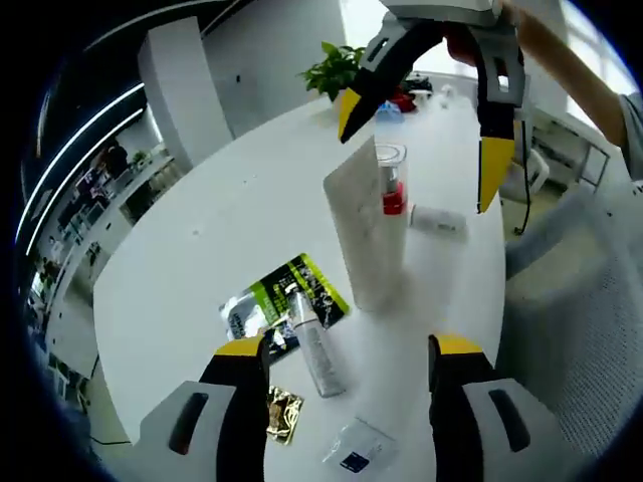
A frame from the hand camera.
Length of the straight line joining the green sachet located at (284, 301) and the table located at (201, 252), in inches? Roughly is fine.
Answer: 9 inches.
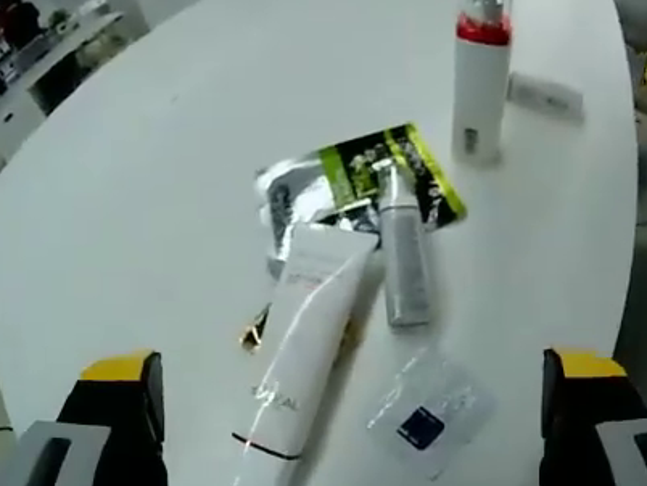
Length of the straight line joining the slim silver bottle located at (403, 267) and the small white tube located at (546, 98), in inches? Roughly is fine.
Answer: 10 inches.
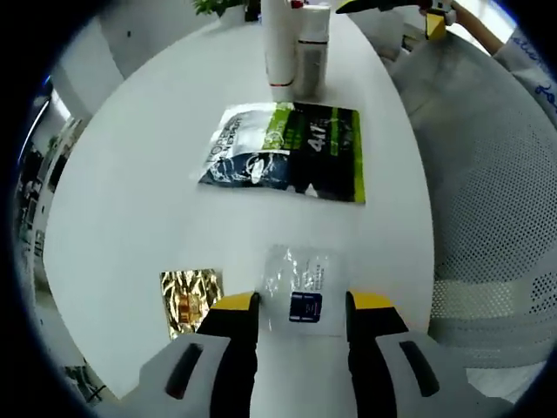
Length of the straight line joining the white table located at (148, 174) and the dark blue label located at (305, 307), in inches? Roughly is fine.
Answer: 9 inches.
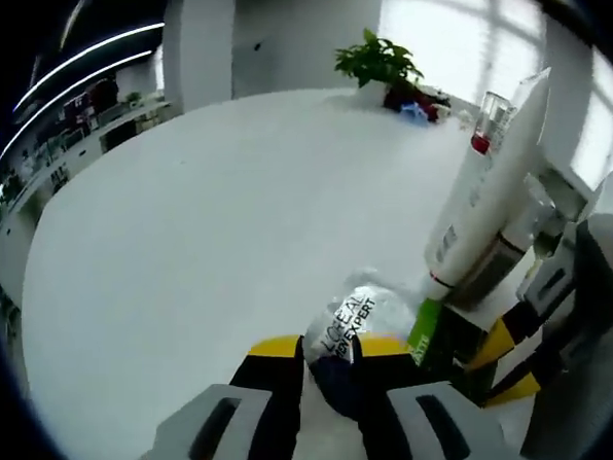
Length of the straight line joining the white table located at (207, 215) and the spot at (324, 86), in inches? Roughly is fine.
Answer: 98 inches.
